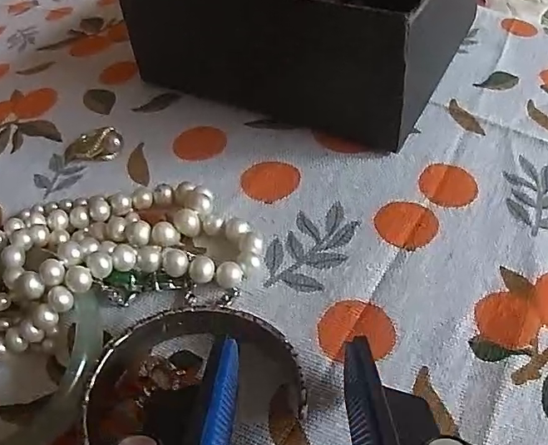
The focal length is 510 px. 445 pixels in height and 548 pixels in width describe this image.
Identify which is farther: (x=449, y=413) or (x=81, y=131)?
(x=81, y=131)

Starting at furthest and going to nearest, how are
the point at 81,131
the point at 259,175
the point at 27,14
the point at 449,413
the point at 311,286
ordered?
the point at 27,14
the point at 81,131
the point at 259,175
the point at 311,286
the point at 449,413

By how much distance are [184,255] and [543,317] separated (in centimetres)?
10.8

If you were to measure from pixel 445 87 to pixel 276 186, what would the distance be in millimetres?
93

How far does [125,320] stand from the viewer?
0.15m

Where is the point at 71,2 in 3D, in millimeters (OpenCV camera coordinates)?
(-144, -155, 319)

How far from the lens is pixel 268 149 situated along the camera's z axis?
7.57 inches

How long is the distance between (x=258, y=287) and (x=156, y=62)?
11.9 cm

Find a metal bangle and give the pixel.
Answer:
(278, 414)

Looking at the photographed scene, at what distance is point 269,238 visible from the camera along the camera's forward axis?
0.16 meters

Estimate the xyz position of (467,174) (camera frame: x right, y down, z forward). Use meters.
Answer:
(0.069, -0.017, 0.175)

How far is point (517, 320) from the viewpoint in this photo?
5.31 inches

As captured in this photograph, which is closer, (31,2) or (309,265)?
(309,265)

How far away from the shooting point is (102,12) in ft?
0.98

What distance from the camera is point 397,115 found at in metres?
0.17

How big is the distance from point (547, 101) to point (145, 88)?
0.603ft

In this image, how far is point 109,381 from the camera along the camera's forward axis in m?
0.13

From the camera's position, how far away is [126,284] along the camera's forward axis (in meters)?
0.15
